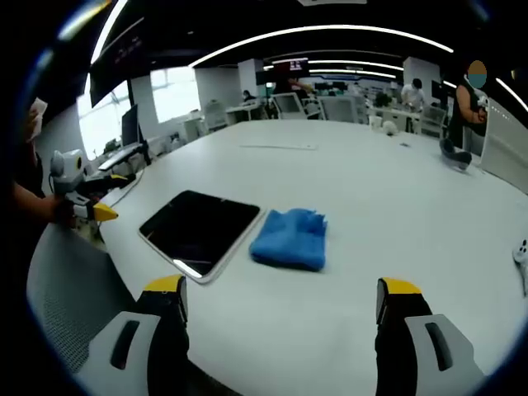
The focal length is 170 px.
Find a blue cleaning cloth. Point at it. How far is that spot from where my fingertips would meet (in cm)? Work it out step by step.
Where the fingertips would meet: pixel (288, 273), depth ≈ 12.8 cm
Blue cleaning cloth: pixel (290, 239), depth ≈ 21.0 cm
Ahead = object depth − fingertip depth = 21.0 − 12.8 = 8.2 cm
Right of the fingertips ≈ 0.9 cm
Down from the fingertips ≈ -1.0 cm
Total distance = √(ahead² + right² + down²) = √(8.2² + 0.9² + (-1.0)²) = 8.3 cm
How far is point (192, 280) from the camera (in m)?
0.192
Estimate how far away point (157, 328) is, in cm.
4.8
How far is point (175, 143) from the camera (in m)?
4.010
